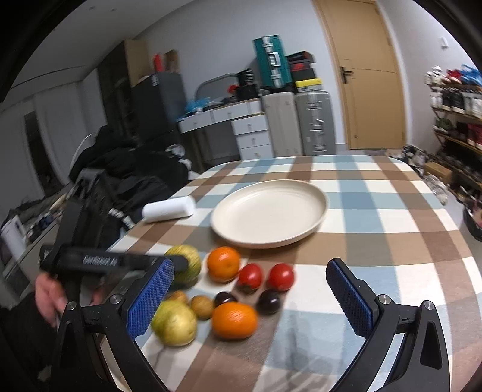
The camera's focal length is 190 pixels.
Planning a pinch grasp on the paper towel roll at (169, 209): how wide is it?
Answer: 4.9 cm.
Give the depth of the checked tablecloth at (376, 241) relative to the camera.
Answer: 23.3 cm.
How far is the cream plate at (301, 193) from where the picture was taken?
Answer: 38.4 cm.
